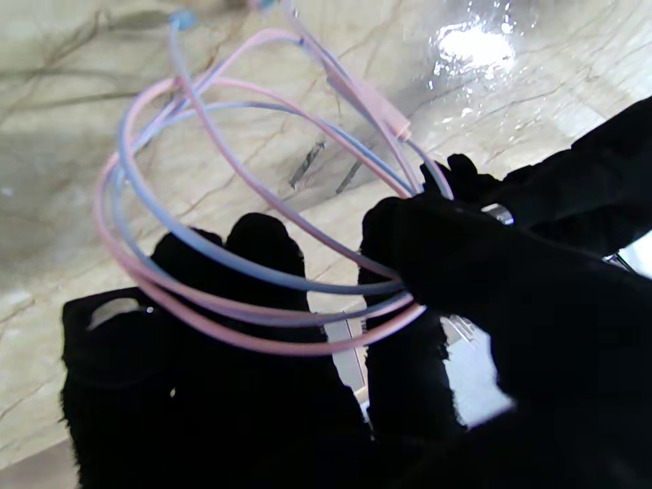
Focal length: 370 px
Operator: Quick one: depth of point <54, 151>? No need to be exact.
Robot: 15 cm.
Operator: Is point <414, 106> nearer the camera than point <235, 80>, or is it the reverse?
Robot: Point <235, 80>.
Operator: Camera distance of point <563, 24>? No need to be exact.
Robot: 31 cm.
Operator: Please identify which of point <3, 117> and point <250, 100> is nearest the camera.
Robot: Point <3, 117>.
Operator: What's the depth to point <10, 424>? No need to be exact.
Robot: 30 cm.
